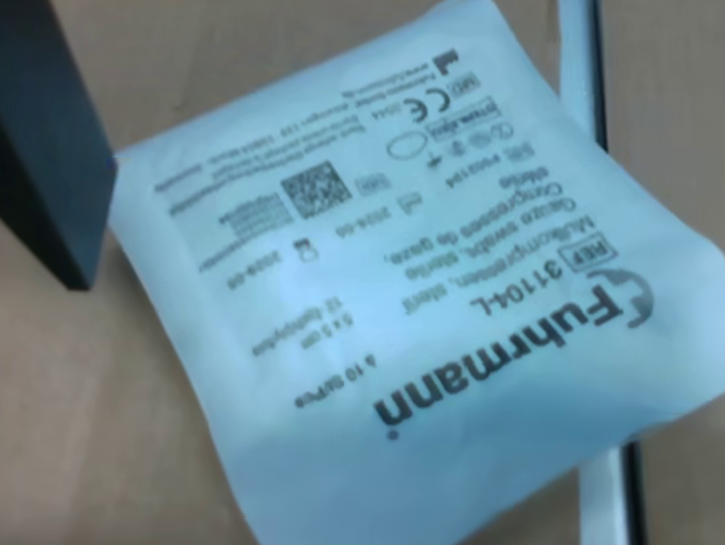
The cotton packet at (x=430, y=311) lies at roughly 13 centimeters from the camera.
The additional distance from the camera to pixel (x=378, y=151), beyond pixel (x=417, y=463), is 3 centimeters.
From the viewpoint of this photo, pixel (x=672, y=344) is 13 centimeters away.
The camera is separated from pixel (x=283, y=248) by 14 centimeters.
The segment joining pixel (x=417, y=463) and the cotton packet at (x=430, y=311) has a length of 2 centimeters.
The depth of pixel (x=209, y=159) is 15 centimeters.
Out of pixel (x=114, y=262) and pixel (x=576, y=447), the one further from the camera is pixel (x=114, y=262).
